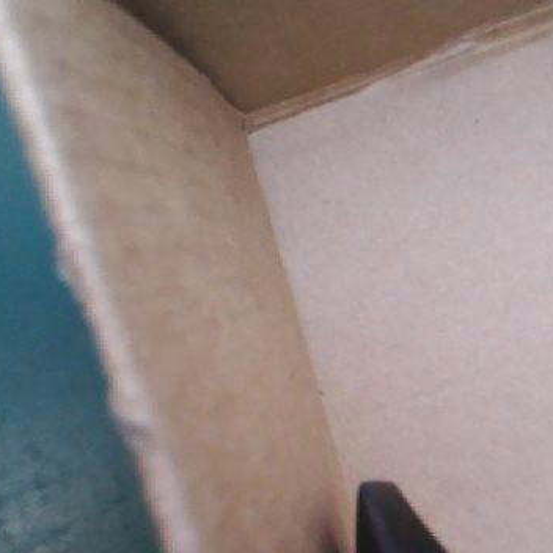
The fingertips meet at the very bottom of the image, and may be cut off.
what's the in-plane offset to the box located at (464, 252) from the tool tip's line
(1) 0.031 m right, 0.033 m down (2) 0.031 m left, 0.033 m down (3) 0.031 m left, 0.033 m up (4) 0.031 m right, 0.033 m up
Answer: 4
